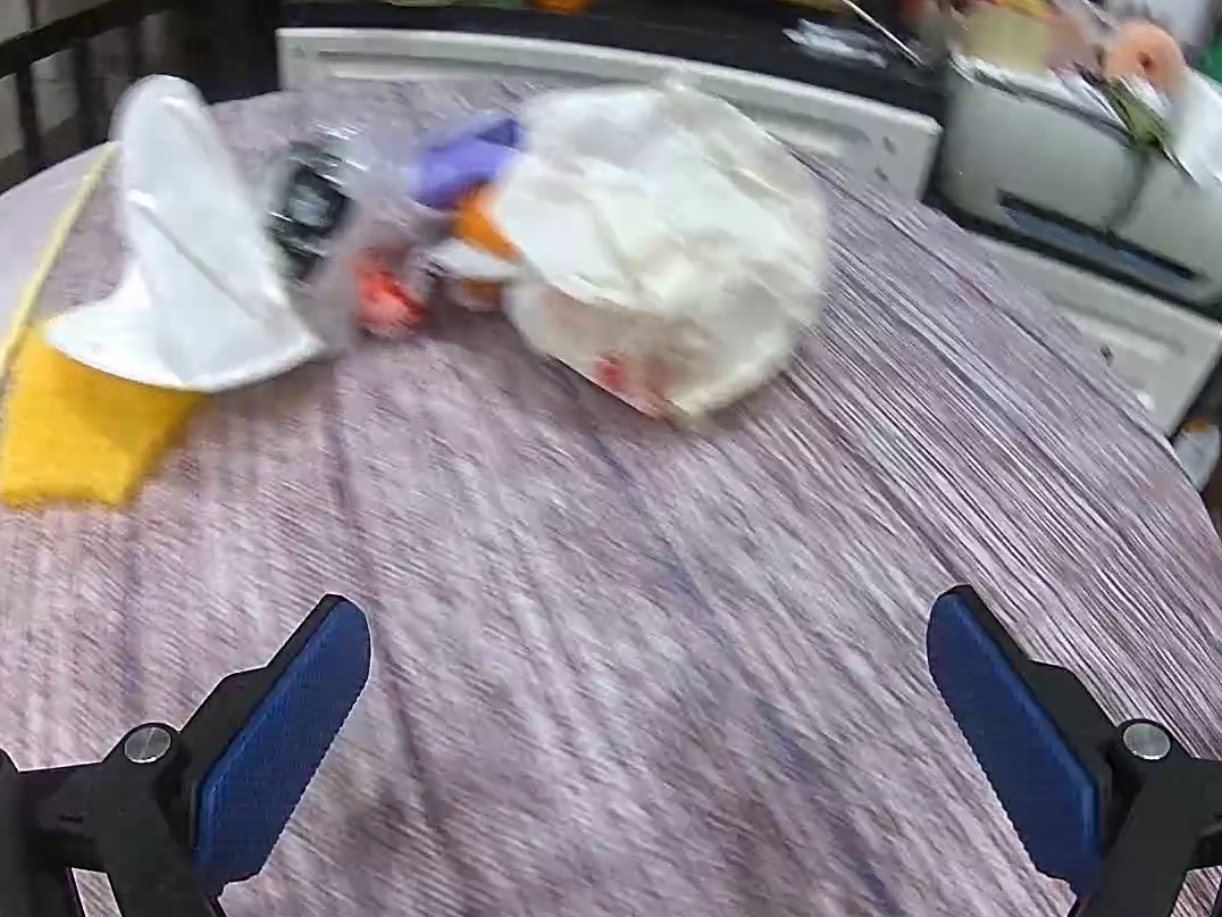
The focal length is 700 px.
Prompt: What width must the gripper clear to close on the crumpled white bag? Measure in inches.
Response: Roughly 4.5 in

